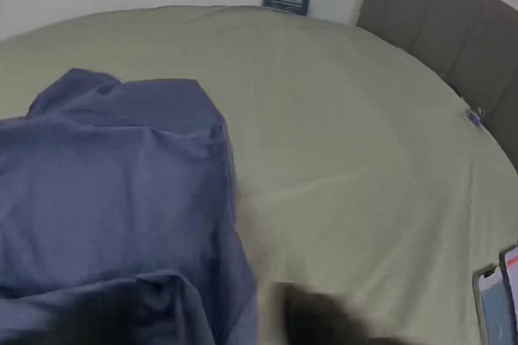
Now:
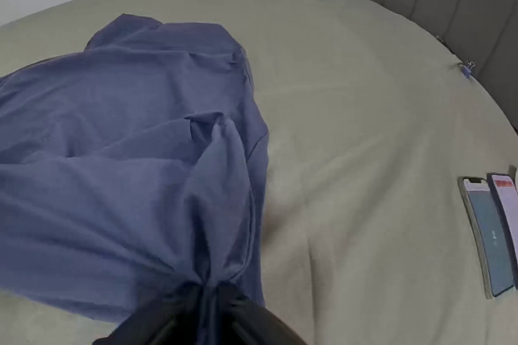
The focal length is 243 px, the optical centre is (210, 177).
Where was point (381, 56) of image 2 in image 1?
[390, 115]
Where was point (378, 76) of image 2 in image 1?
[391, 151]
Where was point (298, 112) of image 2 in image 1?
[296, 238]
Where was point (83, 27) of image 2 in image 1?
[40, 71]
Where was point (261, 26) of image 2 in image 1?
[247, 79]
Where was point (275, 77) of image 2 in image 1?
[266, 173]
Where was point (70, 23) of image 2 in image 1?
[30, 63]
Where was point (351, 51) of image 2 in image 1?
[357, 113]
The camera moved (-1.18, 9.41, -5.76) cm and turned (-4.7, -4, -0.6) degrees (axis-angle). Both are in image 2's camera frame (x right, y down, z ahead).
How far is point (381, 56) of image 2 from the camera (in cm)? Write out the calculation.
Same point in image 1: (390, 115)
Lens distortion: too large to triangulate
Estimated depth ≈ 30.1 cm
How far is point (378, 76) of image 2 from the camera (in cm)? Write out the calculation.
Same point in image 1: (391, 151)
Lens distortion: too large to triangulate
Estimated depth ≈ 26.5 cm
